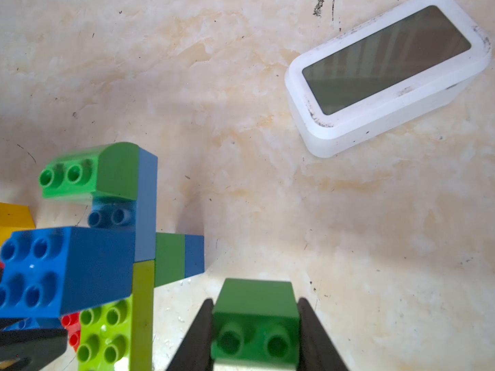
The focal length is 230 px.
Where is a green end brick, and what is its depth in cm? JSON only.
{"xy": [256, 311], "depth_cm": 8.4}
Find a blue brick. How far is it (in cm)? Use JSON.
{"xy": [66, 274], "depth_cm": 8.9}
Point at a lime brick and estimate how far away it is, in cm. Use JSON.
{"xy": [114, 352], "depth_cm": 11.7}
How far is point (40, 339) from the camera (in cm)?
12.2
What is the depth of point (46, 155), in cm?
28.5
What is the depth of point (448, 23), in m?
0.17
